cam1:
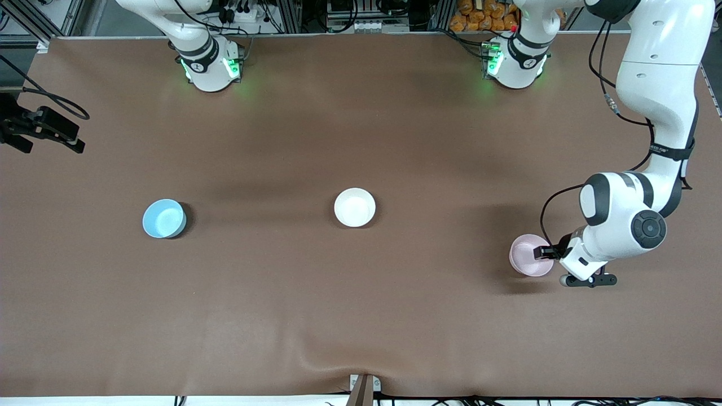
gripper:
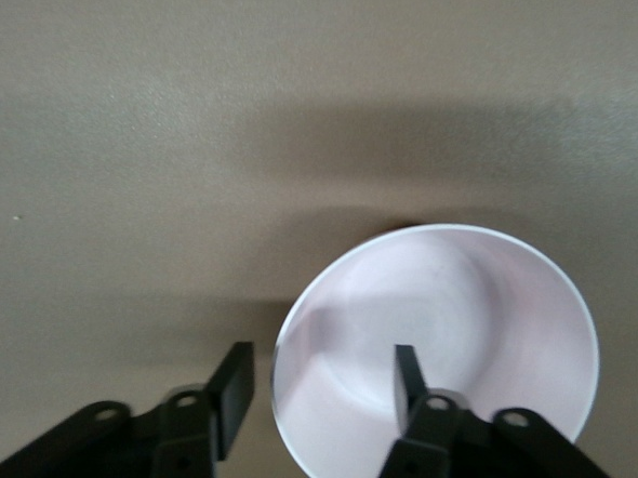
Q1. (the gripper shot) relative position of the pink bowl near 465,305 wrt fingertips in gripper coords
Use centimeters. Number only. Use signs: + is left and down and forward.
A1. (-6.3, -2.2, +2.8)

